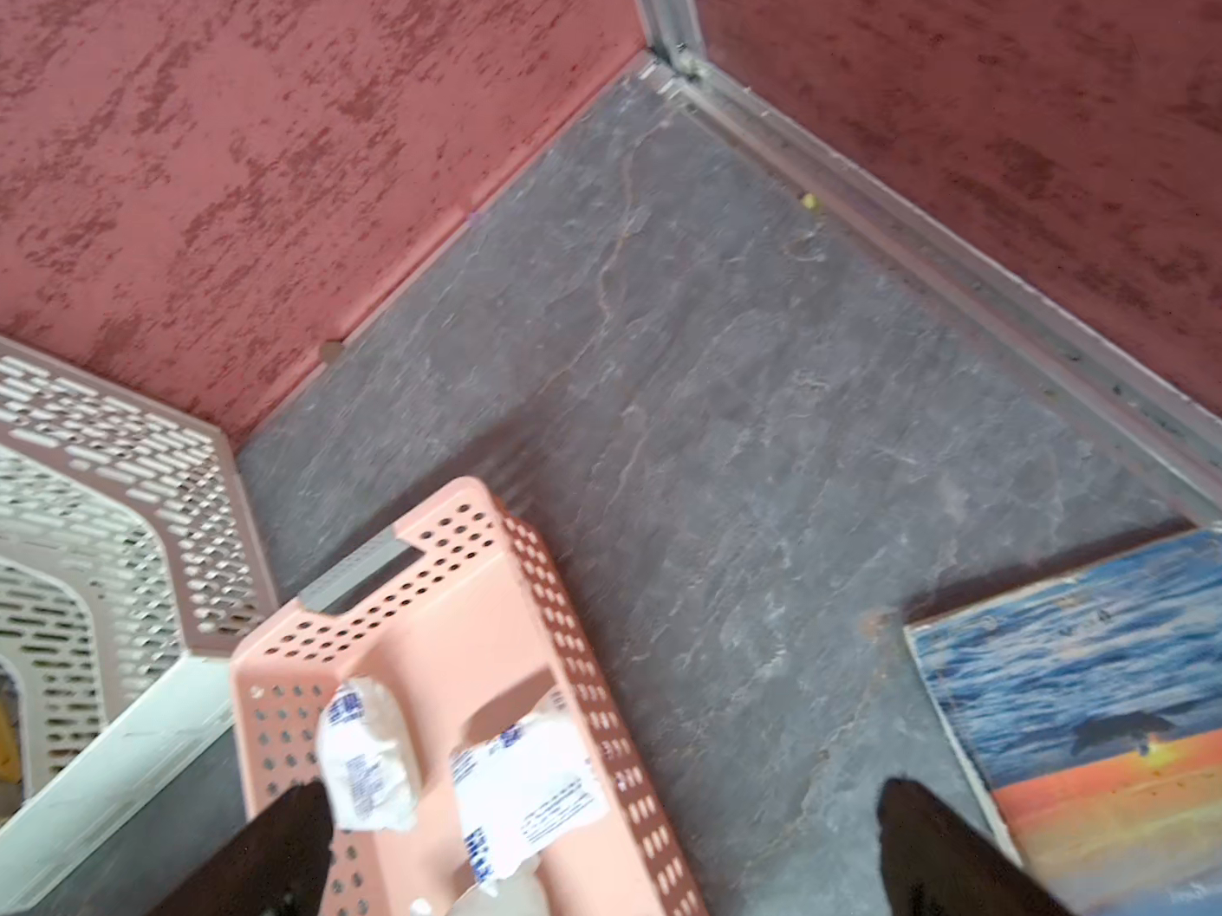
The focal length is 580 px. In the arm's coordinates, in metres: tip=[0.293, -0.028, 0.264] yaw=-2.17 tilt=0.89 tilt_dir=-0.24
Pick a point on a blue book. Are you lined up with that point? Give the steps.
Blue book: pixel (1176, 697)
Where the gripper would land, going straight down: (786, 749)
Error right in the image ≈ 0.166 m
Error up in the image ≈ 0.023 m
Image right, in the arm's axes = (cos(yaw), sin(yaw)) = (cos(-2.17), sin(-2.17)) = (-0.564, -0.826)
Image up, in the arm's axes = (-sin(yaw), cos(yaw)) = (0.826, -0.564)
Move = error right × image right + error up × image up = 0.166 × (-0.564, -0.826) + 0.023 × (0.826, -0.564) = (-0.075, -0.150) m
Target = tip + move = (0.293, -0.028) + (-0.075, -0.150) = (0.218, -0.178) m
Distance to move = √((-0.075)² + (-0.150)²) = 0.168 m
Lined up (within 0.02 m)? 0.168 ≥ 0.02, so no
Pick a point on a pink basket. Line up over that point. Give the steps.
Pink basket: pixel (455, 535)
Where the gripper would land, going straight down: (786, 749)
Error right in the image ≈ -0.187 m
Error up in the image ≈ 0.117 m
Image right, in the arm's axes = (cos(yaw), sin(yaw)) = (cos(-2.17), sin(-2.17)) = (-0.564, -0.826)
Image up, in the arm's axes = (-sin(yaw), cos(yaw)) = (0.826, -0.564)
Move = error right × image right + error up × image up = -0.187 × (-0.564, -0.826) + 0.117 × (0.826, -0.564) = (0.202, 0.088) m
Target = tip + move = (0.293, -0.028) + (0.202, 0.088) = (0.495, 0.060) m
Distance to move = √(0.202² + 0.088²) = 0.220 m
Lined up already (within 0.02 m)? 0.220 ≥ 0.02, so no
